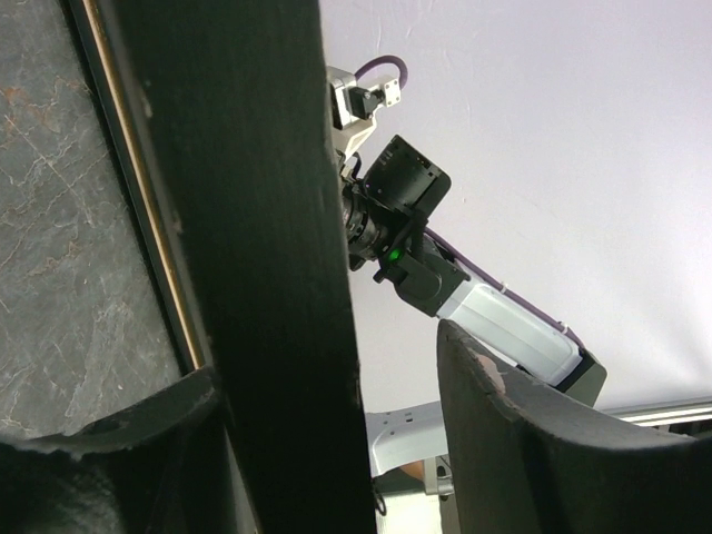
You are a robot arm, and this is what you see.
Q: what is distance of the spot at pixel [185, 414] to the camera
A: 0.078 metres or so.
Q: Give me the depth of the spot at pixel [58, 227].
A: Estimated at 0.264 metres.
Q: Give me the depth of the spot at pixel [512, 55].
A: Around 0.724 metres.
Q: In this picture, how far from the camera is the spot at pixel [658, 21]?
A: The depth is 0.711 metres.
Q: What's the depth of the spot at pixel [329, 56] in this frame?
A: Roughly 0.711 metres from the viewpoint.
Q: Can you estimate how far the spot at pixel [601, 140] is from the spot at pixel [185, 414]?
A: Best guess: 0.848 metres.
